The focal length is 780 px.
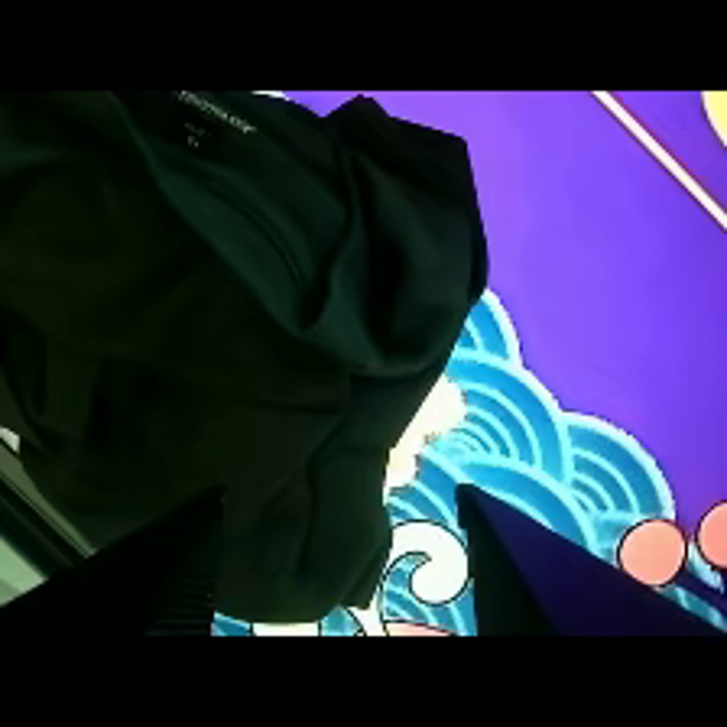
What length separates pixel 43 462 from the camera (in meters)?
0.32

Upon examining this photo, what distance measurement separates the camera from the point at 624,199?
1.012 ft
